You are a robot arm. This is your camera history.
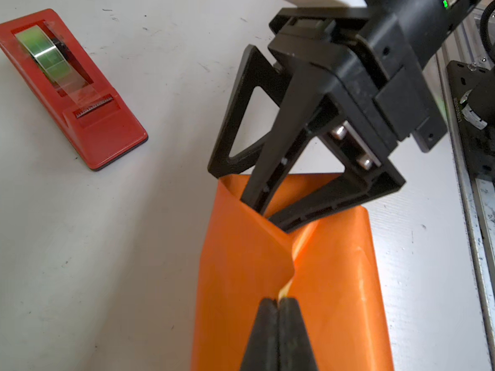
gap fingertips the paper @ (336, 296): 50mm
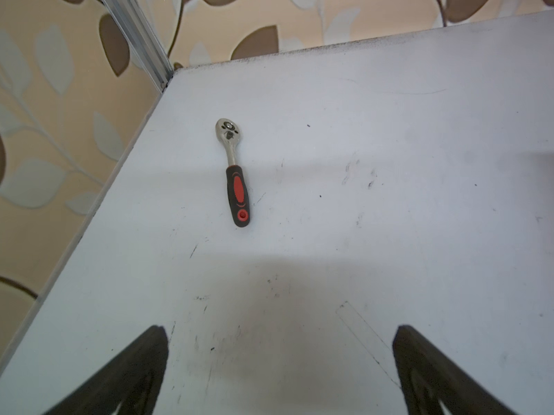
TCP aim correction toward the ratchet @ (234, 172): left by 47mm, up by 9mm
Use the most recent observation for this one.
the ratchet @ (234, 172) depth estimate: 244mm
